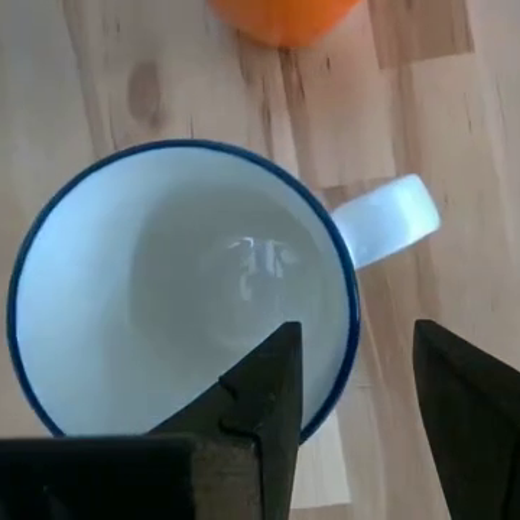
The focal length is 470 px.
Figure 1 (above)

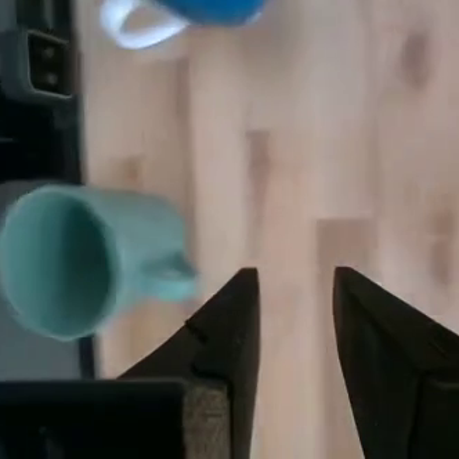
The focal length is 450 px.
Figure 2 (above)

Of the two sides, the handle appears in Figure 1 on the right.
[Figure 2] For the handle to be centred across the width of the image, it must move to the right.
